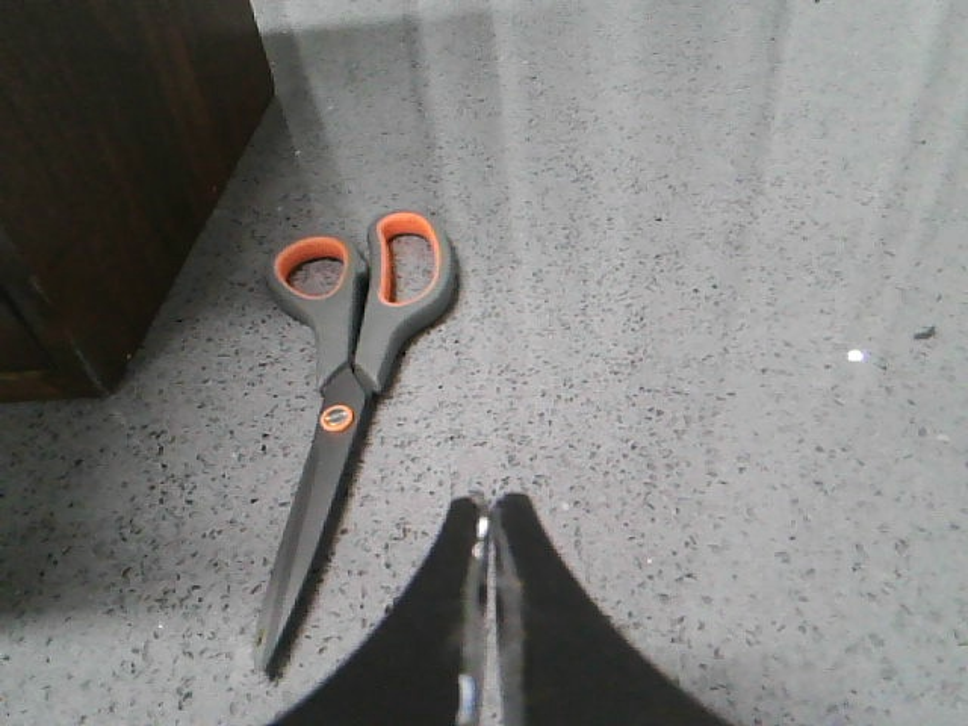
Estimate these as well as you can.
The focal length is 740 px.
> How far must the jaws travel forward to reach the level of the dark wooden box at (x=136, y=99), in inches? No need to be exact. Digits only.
8
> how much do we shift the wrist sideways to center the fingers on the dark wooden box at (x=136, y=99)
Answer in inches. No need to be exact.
5 to the left
